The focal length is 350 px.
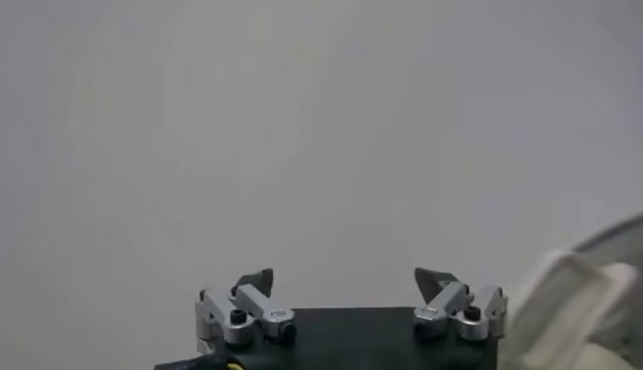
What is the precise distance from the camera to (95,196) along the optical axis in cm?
59.7

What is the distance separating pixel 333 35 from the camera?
61.1 centimetres

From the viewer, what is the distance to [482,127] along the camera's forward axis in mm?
585

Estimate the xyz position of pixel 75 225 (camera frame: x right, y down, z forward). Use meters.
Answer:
(-0.416, 0.069, 0.594)

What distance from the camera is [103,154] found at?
0.60 m

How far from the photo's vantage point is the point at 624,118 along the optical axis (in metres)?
0.58

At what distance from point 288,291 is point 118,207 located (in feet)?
1.05

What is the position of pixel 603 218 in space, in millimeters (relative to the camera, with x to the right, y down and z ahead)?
(456, 54, 556)

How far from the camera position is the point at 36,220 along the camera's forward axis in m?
0.59

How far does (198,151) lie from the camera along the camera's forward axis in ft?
1.97

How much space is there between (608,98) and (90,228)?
90.0 cm

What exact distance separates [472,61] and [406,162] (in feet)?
0.69

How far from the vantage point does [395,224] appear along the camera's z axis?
1.879 ft

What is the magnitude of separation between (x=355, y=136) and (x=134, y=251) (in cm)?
41.6

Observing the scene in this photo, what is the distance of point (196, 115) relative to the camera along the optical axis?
0.60 metres

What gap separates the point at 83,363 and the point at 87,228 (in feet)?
0.71

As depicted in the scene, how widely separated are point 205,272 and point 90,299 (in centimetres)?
19.7

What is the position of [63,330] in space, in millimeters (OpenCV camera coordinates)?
(-425, 240, 575)
